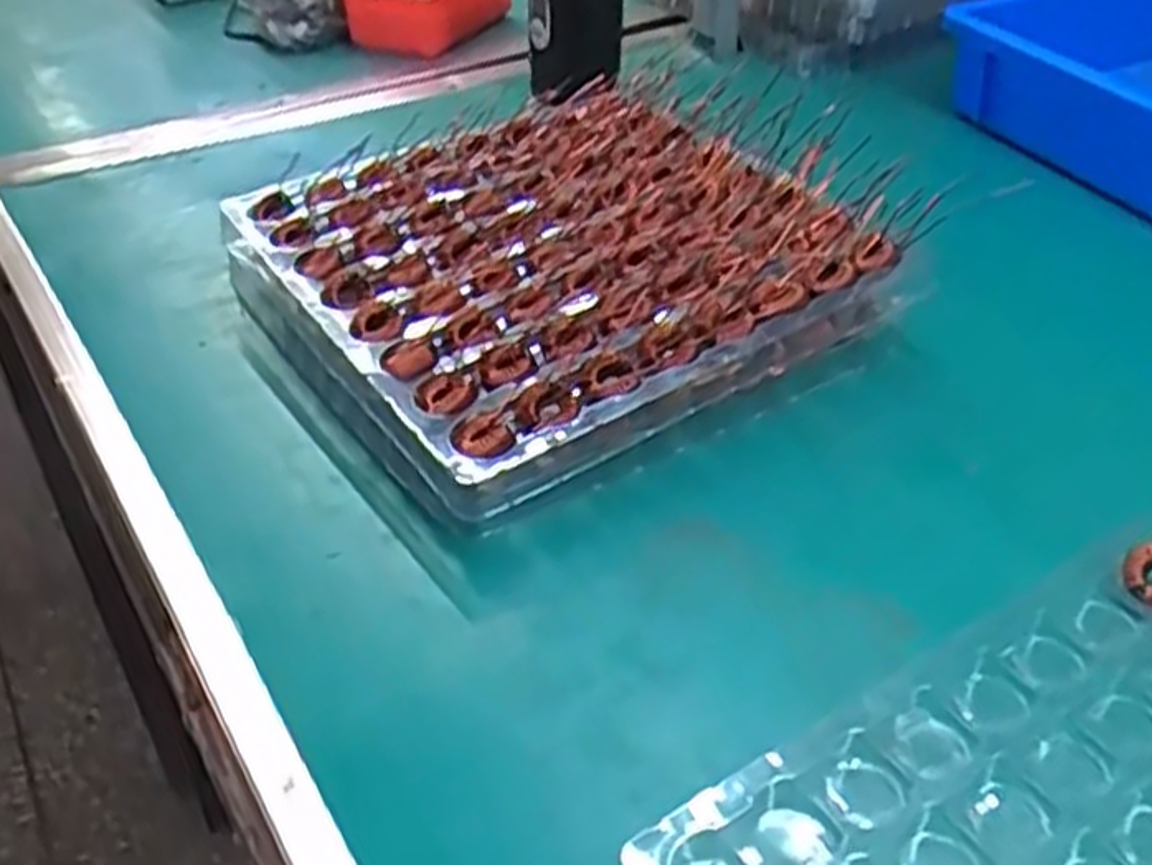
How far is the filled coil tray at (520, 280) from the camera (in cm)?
62.2
